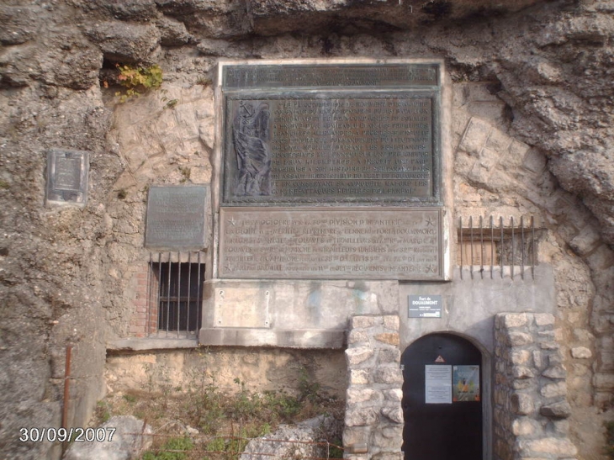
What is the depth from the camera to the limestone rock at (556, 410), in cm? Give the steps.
Edges: (540, 414), (570, 407)
Real size across the line of sight ≈ 28.1 cm
Apparent size = √((570 − 540)² + (414 − 407)²) = 31 px
Focal length ≈ 550 px
Distance = focal length × real size ÷ apparent size = 550 × 28.1 ÷ 31 = 498.5 cm
